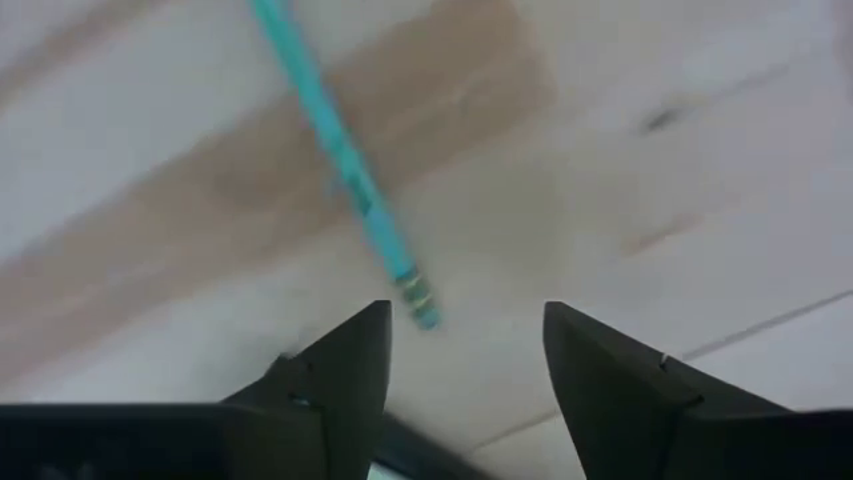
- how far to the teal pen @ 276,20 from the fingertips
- 3.8 inches
